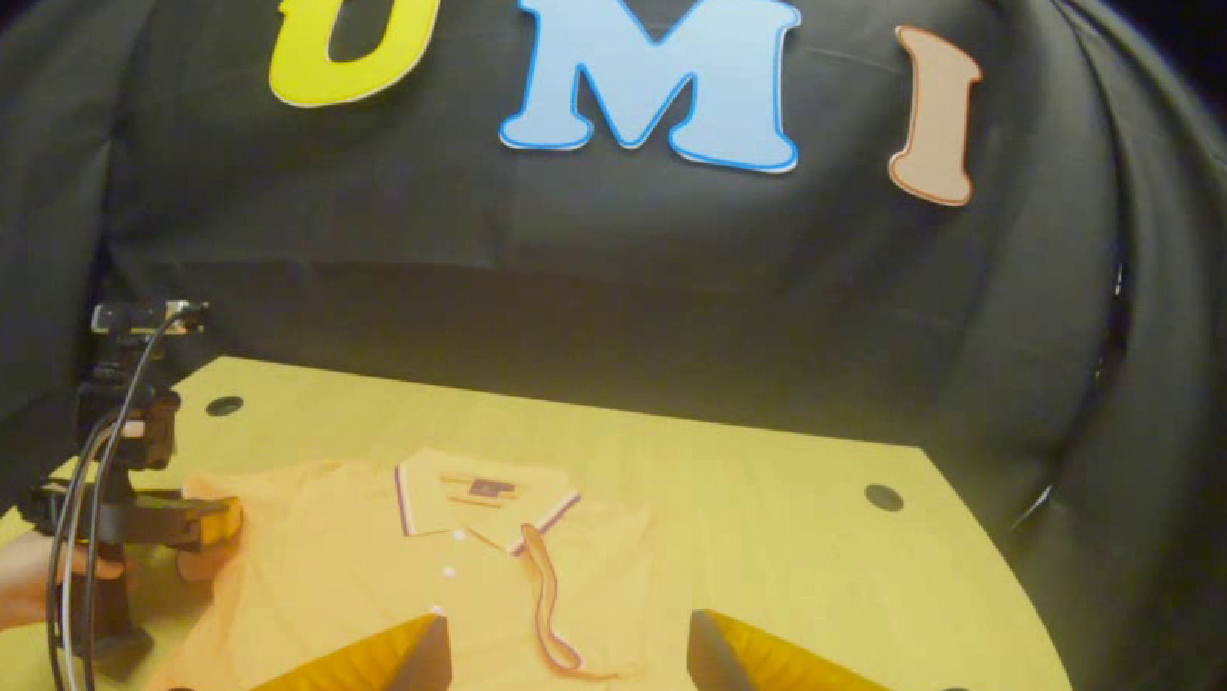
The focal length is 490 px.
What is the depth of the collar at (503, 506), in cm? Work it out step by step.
Real span ≈ 16.0 cm
Opposite edges: (395, 488), (562, 517)
Span in pixels = sqrt((562 - 395)^2 + (517 - 488)^2) = 169 px
Depth = focal length * real span / span in pixels = 490 * 16.0 / 169 = 46.4 cm
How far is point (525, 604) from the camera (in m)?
0.341
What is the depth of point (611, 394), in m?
0.643
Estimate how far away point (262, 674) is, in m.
0.239
